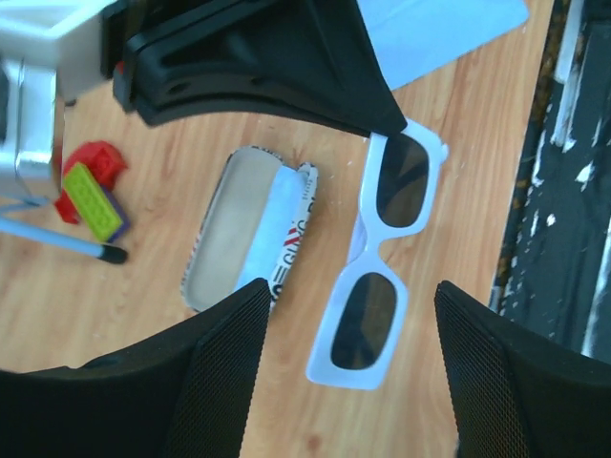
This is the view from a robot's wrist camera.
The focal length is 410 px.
Point (464, 19) appears at a camera distance of 35.8 centimetres.
Comparing point (31, 30) with point (497, 349), the nearer to the camera is point (497, 349).
The distance from the camera to point (604, 117) is 29.6 centimetres.
